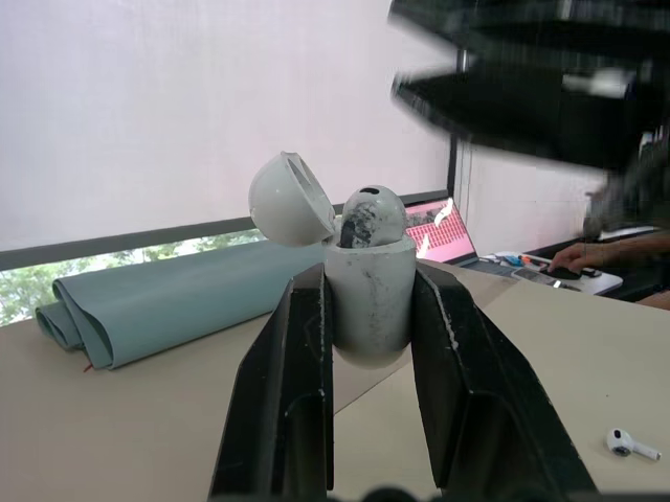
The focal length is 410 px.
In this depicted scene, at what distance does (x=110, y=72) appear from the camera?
656 millimetres

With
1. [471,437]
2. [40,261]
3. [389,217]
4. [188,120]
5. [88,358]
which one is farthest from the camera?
[188,120]

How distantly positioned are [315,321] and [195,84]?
798 mm

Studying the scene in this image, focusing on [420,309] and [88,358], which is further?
[88,358]

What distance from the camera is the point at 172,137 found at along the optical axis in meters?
0.746

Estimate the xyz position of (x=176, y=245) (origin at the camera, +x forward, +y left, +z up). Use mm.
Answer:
(785, 306, 12)

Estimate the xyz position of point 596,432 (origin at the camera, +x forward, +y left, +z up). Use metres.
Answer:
(0.290, -0.184, -0.129)

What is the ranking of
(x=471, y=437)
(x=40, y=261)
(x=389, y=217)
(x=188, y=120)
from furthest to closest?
(x=188, y=120)
(x=40, y=261)
(x=389, y=217)
(x=471, y=437)

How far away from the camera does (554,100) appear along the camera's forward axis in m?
0.105

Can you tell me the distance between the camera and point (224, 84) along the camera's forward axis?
0.795 meters

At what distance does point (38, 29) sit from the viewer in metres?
0.585

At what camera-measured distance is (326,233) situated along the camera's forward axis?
83 millimetres

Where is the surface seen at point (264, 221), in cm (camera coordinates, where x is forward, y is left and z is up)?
(8.4, 1.5, 0.6)

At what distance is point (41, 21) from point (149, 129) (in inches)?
7.85

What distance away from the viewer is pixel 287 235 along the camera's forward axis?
85 millimetres

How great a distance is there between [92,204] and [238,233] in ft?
0.941

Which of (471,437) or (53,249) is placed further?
(53,249)

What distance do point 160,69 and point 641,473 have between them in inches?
31.89

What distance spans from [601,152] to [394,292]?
0.079 metres

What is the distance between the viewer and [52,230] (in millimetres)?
638

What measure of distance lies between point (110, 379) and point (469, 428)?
379mm

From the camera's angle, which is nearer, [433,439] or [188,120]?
[433,439]

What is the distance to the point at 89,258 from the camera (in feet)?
2.236
